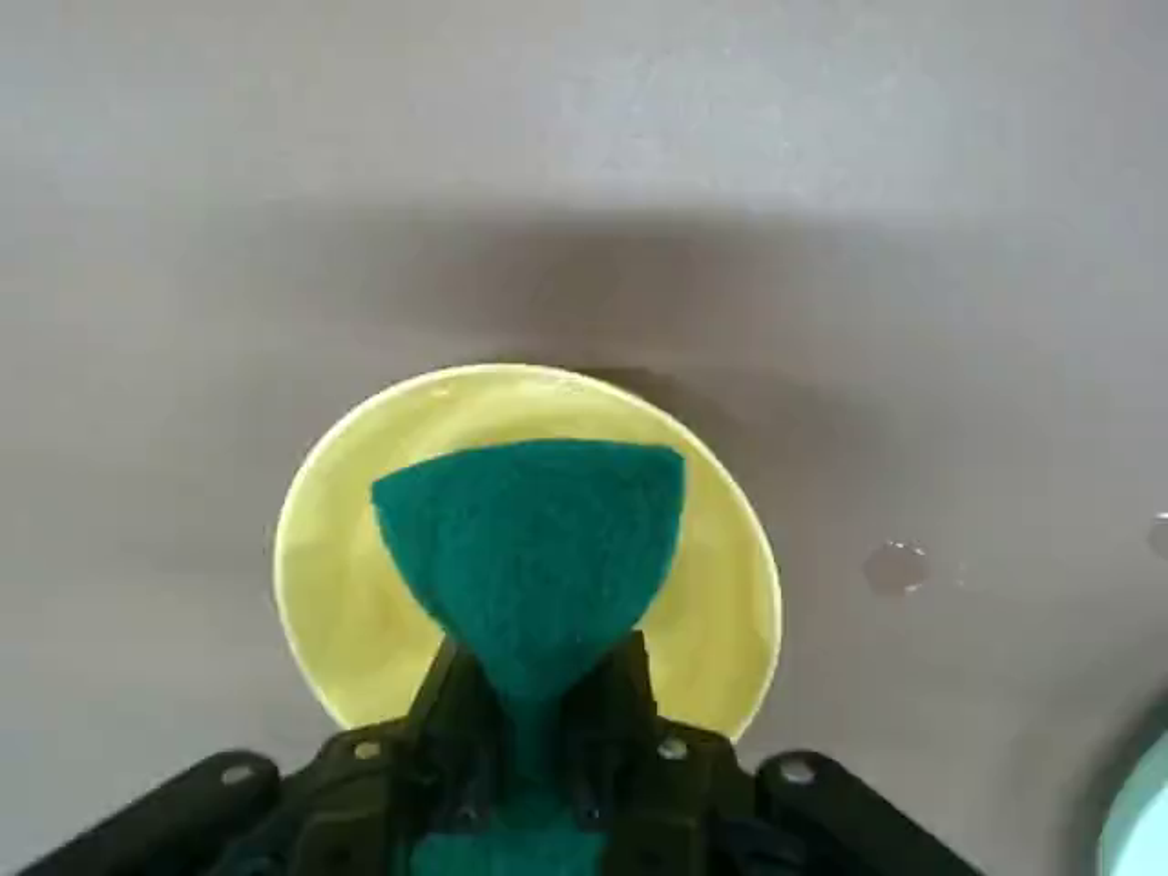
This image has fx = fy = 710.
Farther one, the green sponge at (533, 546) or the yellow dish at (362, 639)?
The yellow dish.
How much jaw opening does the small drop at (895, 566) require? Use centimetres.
1.7 centimetres.
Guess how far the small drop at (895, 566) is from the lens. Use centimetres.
19.7 centimetres.
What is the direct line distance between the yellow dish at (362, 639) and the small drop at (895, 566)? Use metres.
0.147 metres.
